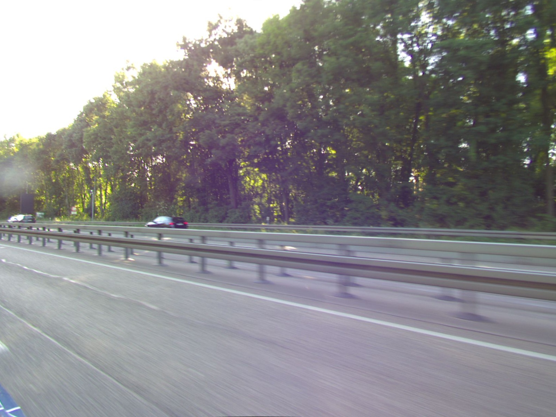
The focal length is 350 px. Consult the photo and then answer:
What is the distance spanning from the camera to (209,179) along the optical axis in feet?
118

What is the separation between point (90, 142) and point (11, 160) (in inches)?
1565

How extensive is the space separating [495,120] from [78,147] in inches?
2004

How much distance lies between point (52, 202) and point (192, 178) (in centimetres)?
4757

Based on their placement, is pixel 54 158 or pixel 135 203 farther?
pixel 54 158

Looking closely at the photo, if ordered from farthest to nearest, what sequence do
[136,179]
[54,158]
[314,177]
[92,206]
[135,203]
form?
[54,158]
[92,206]
[135,203]
[136,179]
[314,177]

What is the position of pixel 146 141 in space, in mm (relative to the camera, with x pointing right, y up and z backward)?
(-12624, 6267, -32572)

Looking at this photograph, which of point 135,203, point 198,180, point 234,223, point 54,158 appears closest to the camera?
point 234,223

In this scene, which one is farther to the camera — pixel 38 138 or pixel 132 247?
pixel 38 138

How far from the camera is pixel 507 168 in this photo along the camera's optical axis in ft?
65.4

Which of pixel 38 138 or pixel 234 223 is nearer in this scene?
pixel 234 223

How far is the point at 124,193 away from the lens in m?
44.3

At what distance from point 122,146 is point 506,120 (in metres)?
38.0

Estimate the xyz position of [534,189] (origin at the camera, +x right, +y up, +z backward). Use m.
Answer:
(14.44, 1.03, -20.41)

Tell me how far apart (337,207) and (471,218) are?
888 centimetres

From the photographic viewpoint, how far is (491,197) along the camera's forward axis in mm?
20462

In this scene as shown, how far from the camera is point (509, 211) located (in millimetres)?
20769

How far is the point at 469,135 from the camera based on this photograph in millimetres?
19841

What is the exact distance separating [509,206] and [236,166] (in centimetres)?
2213

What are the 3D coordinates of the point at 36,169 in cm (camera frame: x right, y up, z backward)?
(-4889, 763, -6753)

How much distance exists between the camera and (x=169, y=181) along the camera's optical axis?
40.4 metres

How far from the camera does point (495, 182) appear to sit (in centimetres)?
2070

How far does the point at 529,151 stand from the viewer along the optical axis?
21824 millimetres
